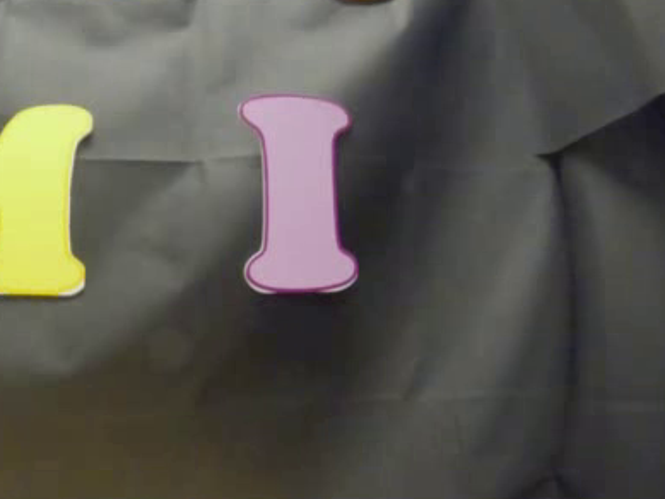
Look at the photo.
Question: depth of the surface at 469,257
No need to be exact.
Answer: 82 centimeters.

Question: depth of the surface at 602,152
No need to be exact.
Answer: 78 centimeters.

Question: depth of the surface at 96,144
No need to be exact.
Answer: 74 centimeters.

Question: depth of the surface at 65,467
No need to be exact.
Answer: 63 centimeters.

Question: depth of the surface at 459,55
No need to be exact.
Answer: 93 centimeters.

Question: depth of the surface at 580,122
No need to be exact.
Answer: 82 centimeters.

